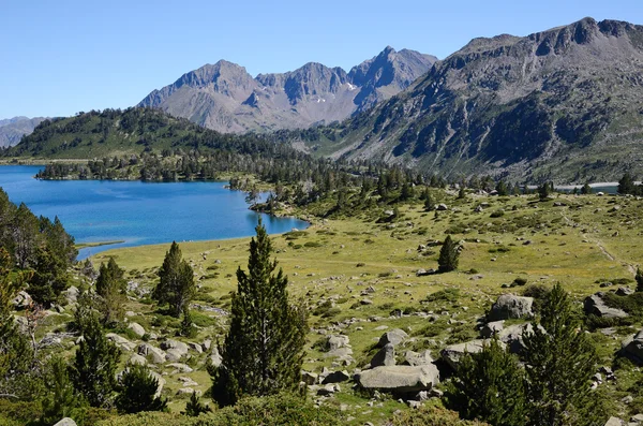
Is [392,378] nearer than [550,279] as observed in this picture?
Yes

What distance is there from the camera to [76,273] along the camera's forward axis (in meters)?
73.4

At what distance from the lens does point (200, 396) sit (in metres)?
27.6

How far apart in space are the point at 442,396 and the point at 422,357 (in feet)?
16.3

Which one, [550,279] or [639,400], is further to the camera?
[550,279]

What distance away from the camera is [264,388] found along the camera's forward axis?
20031mm

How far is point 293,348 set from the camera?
20.7 meters

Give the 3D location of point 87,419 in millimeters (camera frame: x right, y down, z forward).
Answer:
(-11048, 9708, 20234)

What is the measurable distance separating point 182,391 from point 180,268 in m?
26.8

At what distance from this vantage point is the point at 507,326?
102 ft

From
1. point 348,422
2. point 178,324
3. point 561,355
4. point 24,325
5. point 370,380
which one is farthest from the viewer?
point 178,324

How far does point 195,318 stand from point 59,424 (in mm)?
31442

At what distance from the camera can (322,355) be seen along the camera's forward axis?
34.2 meters

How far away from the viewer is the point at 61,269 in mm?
47625

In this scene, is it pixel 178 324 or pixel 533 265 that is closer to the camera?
pixel 178 324

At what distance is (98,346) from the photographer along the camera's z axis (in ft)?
75.7

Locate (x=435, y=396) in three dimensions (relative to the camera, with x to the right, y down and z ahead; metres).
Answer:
(6.13, 9.84, 23.03)

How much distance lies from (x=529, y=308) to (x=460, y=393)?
57.9 feet

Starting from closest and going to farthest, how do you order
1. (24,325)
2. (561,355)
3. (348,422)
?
1. (561,355)
2. (348,422)
3. (24,325)

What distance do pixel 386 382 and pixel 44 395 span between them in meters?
18.2

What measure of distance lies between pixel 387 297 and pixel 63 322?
3404cm

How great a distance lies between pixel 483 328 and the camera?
101 ft

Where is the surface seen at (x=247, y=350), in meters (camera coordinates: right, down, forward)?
(-3.46, 6.38, 19.94)
